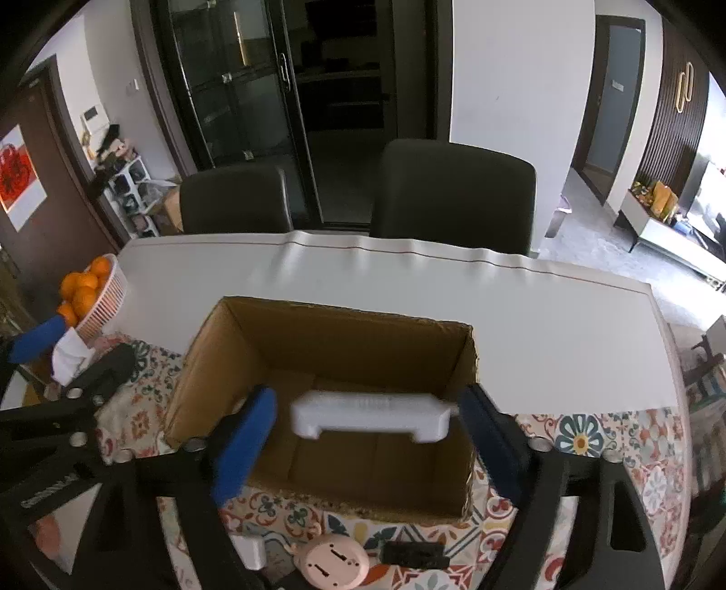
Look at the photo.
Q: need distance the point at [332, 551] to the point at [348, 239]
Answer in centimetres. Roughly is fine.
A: I get 49 centimetres.
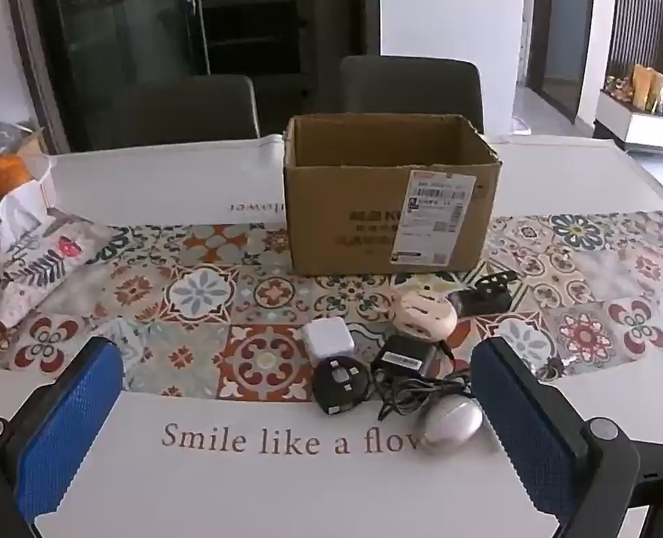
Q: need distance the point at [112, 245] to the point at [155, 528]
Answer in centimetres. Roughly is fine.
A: I get 43 centimetres.
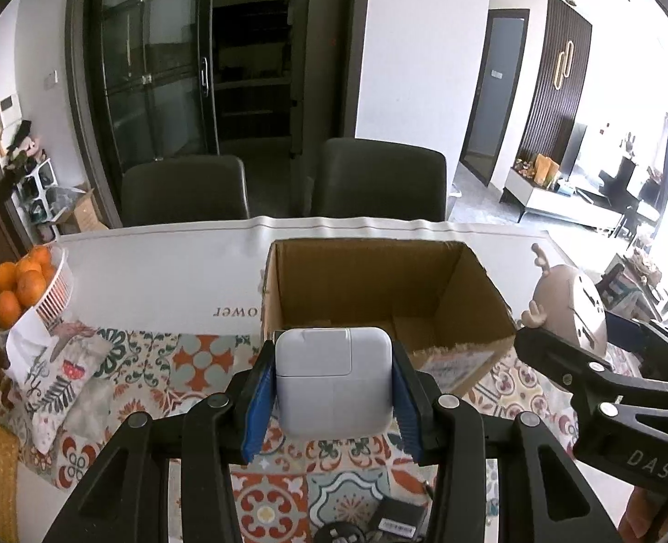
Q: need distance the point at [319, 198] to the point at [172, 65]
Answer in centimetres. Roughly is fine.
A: I get 117 centimetres.
